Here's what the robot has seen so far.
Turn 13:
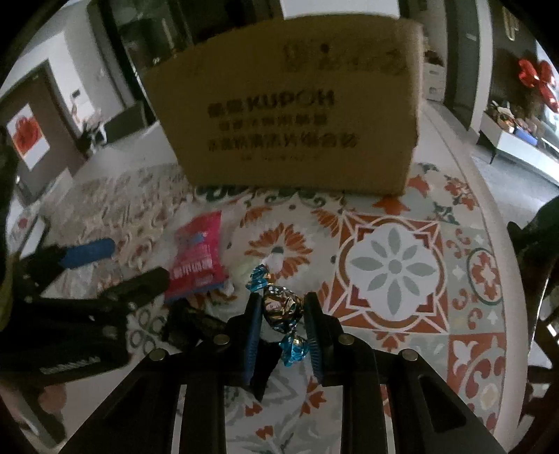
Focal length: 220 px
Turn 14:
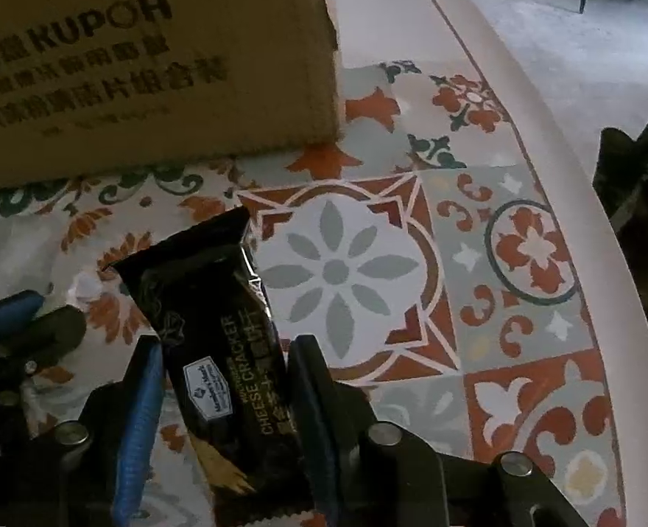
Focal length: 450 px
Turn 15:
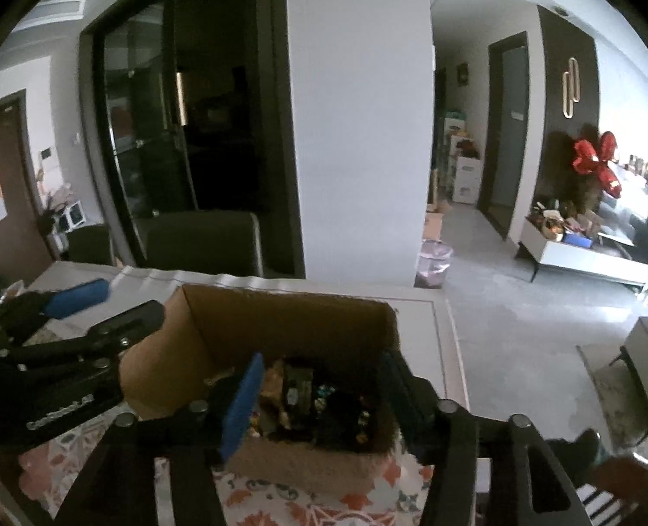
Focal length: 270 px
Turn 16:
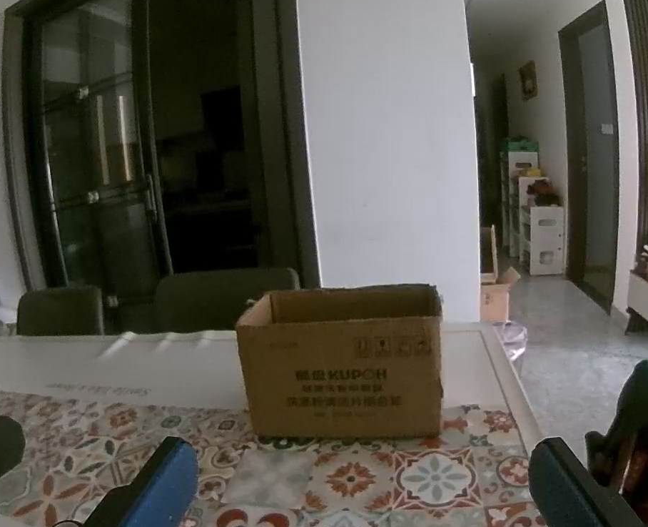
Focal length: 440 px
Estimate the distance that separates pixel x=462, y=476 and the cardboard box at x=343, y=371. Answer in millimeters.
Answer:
173 millimeters
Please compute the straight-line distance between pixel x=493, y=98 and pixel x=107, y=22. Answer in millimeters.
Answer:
3864 millimeters
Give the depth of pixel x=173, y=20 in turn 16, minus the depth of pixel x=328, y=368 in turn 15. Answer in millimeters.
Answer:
1366 millimeters
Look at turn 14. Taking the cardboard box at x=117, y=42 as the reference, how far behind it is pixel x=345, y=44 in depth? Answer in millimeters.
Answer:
120 millimeters
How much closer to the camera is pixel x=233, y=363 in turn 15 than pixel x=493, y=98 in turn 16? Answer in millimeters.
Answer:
3930 millimeters
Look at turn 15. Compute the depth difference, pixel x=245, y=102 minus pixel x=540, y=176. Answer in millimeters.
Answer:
-335 millimeters
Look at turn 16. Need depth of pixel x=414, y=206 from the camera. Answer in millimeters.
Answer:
1525 millimeters
